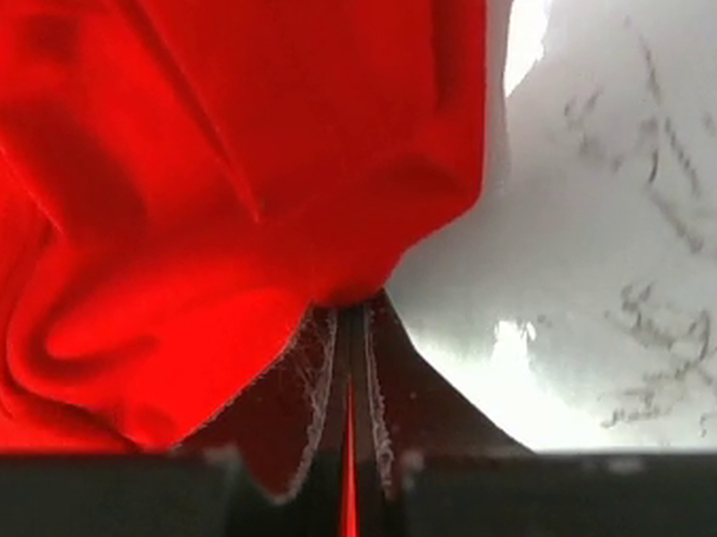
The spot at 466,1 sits 0.109 meters from the camera.
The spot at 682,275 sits 0.118 meters from the camera.
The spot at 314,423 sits 0.086 meters from the camera.
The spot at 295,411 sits 0.090 meters from the camera.
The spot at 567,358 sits 0.138 meters from the camera.
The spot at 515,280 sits 0.134 meters from the camera.
